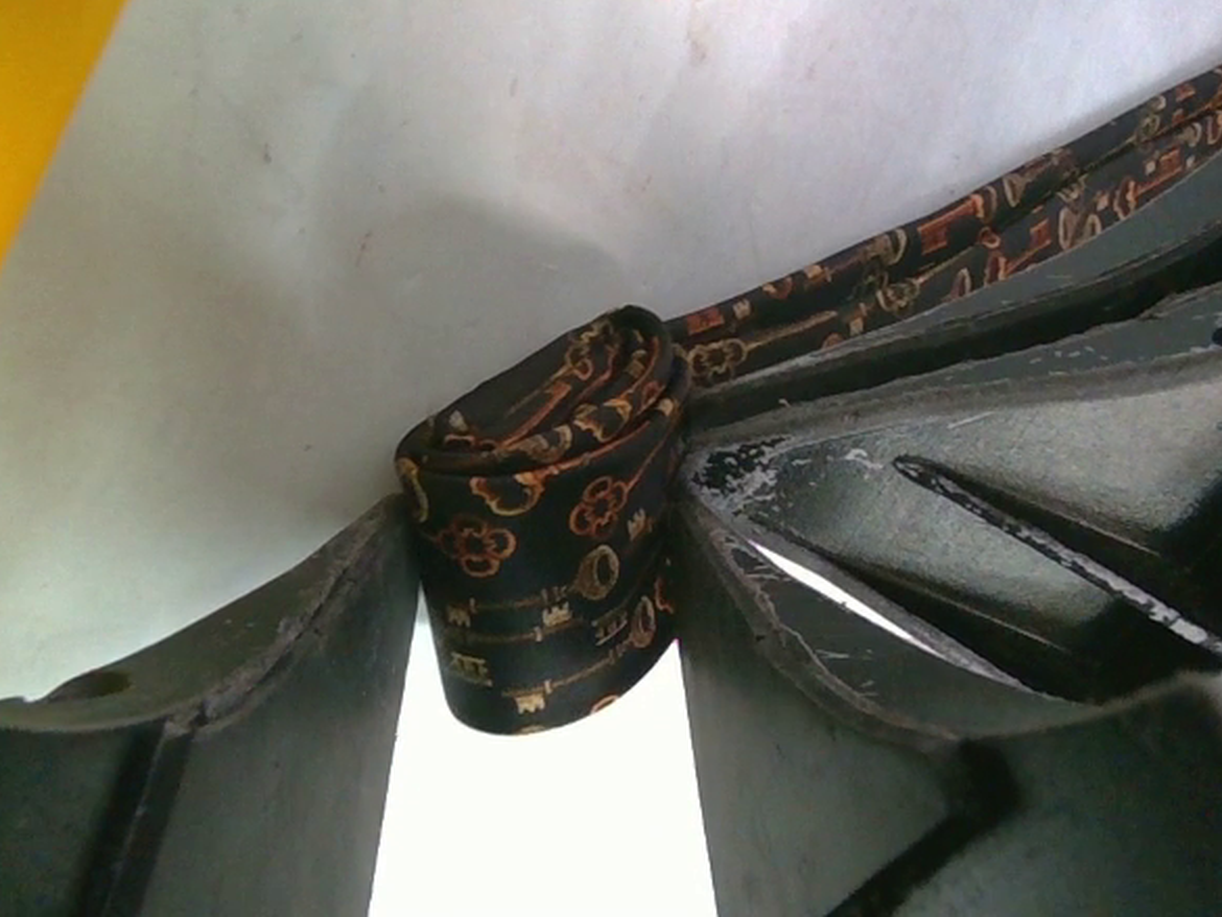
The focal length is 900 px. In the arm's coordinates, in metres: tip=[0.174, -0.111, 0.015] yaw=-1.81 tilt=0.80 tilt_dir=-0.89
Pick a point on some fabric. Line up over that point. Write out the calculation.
Fabric: at (533, 468)
Where the gripper would land: (528, 523)
Gap right in the picture ~ -0.009 m
Gap up in the picture ~ 0.015 m
Picture right, in the arm's axes = (cos(yaw), sin(yaw)) = (cos(-1.81), sin(-1.81)) = (-0.237, -0.972)
Picture up, in the arm's axes = (-sin(yaw), cos(yaw)) = (0.972, -0.237)
Move = gap right * picture right + gap up * picture up = -0.009 * (-0.237, -0.972) + 0.015 * (0.972, -0.237) = (0.017, 0.005) m
Target = tip + move = (0.174, -0.111) + (0.017, 0.005) = (0.191, -0.106) m
Distance to move = sqrt(0.017**2 + 0.005**2) = 0.018 m
Lined up to begin with (within 0.02 m)? 0.018 < 0.02, so yes
